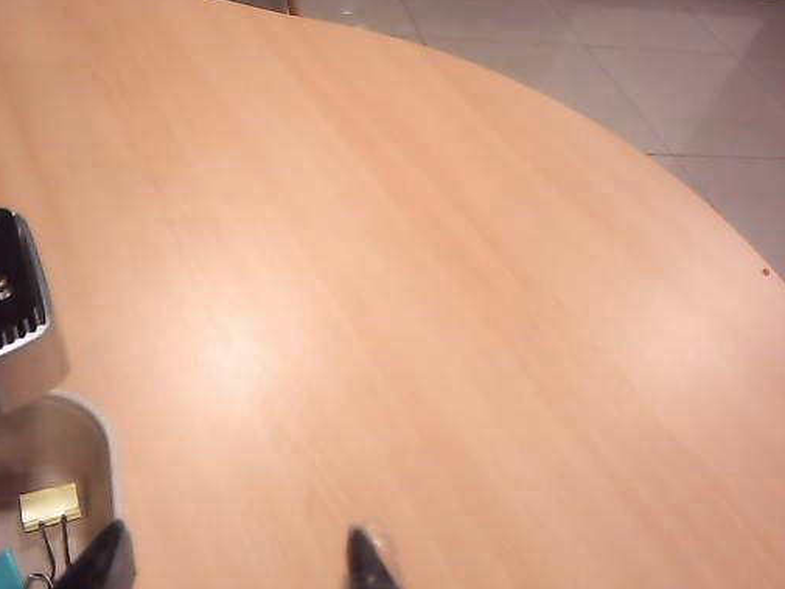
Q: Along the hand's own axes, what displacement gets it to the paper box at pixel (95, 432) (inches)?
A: Left: 3.6 in, then down: 6.3 in, then forward: 7.0 in
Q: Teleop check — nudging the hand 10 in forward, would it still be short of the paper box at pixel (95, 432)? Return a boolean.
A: False
